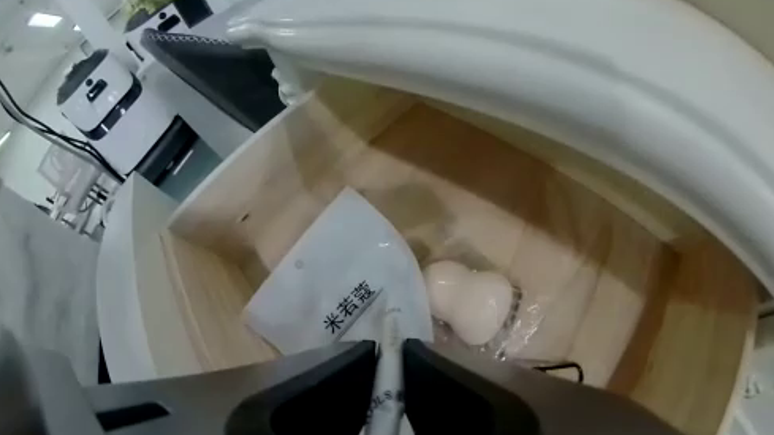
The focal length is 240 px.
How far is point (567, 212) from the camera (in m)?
0.157
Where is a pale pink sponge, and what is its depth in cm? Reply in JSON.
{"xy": [470, 299], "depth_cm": 13.1}
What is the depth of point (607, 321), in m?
0.122
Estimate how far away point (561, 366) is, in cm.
12.1
